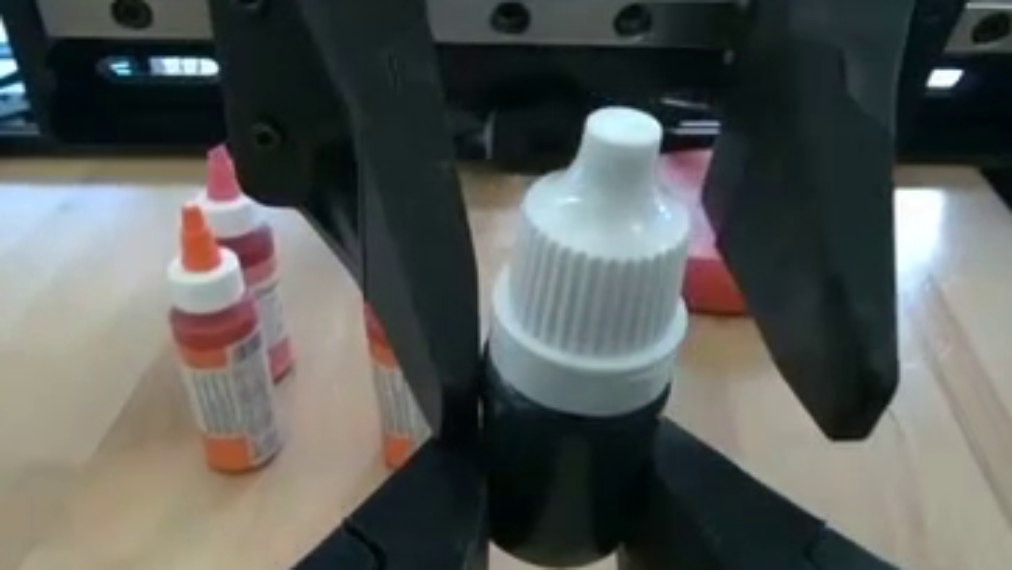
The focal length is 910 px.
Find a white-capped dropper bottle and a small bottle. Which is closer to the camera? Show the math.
White-capped dropper bottle: pixel (588, 311), depth ≈ 7.9 cm
Small bottle: pixel (216, 328), depth ≈ 34.9 cm
Compare the depths: 7.9 < 34.9
Closer: white-capped dropper bottle
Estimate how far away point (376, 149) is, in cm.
10.7
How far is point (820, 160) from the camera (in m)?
0.109
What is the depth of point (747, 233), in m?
0.132
